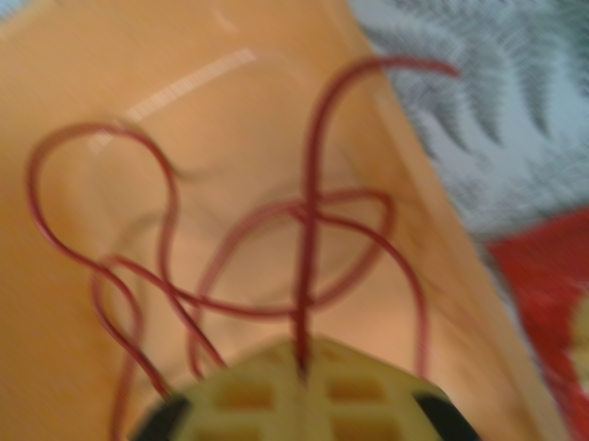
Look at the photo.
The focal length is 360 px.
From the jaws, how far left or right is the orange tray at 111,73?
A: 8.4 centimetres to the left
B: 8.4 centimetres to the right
A
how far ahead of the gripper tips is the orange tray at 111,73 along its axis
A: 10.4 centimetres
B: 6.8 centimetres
A
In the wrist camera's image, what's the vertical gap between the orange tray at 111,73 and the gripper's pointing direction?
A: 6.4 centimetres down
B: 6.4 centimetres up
B
